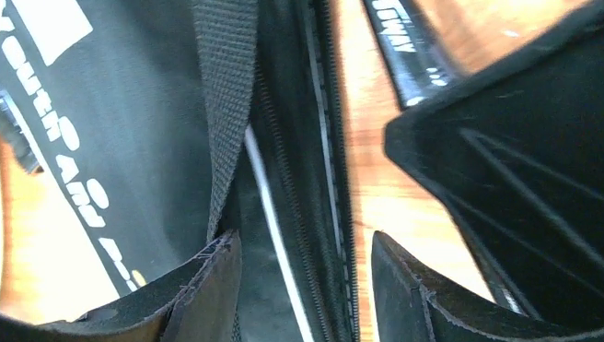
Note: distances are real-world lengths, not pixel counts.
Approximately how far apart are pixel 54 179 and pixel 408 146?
0.193 meters

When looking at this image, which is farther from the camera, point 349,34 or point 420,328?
point 349,34

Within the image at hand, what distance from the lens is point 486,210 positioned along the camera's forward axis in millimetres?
95

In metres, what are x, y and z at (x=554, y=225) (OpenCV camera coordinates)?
(0.051, 0.011, 0.079)

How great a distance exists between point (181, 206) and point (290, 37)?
0.094 meters

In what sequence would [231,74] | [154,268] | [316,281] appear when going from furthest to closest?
[154,268] > [316,281] > [231,74]

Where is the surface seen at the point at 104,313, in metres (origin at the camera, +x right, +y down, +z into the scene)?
(-0.037, 0.026, 0.073)

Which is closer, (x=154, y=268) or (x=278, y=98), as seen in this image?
(x=278, y=98)

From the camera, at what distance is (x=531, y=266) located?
8.4cm

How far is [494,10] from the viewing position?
5.40 inches

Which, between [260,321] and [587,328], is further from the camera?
[260,321]

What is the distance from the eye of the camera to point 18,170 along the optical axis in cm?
24.9

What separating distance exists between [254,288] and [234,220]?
0.120 ft

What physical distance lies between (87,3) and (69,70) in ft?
0.103

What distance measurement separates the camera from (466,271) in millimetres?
168

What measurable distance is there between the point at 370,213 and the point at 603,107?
11.7 centimetres

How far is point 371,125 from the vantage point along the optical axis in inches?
6.46

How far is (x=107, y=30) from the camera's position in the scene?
0.554 feet

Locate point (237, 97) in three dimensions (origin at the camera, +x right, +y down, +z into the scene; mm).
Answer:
(-23, -26, 141)

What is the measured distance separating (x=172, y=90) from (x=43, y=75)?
6.6 cm

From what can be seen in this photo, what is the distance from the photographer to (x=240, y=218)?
16.8 centimetres

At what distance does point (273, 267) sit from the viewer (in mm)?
173

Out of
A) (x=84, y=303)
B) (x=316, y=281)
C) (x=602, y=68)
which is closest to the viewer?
(x=602, y=68)
